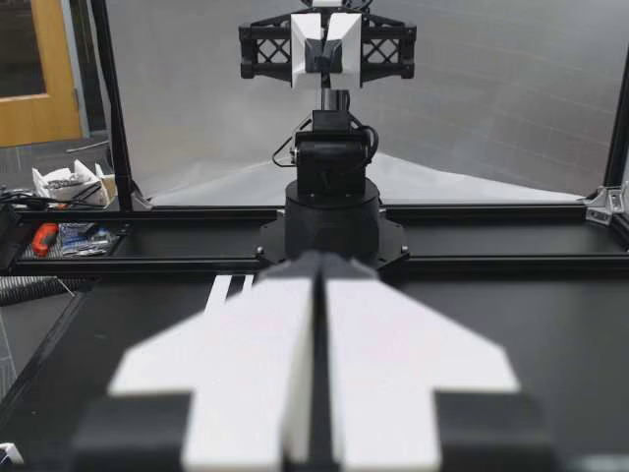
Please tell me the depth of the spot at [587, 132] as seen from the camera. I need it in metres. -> 1.047
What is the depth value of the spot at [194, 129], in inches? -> 41.1
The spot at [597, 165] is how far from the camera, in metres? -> 1.060
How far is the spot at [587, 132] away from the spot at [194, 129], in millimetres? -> 657
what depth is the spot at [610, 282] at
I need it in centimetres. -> 75.1
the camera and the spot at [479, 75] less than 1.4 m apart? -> Yes
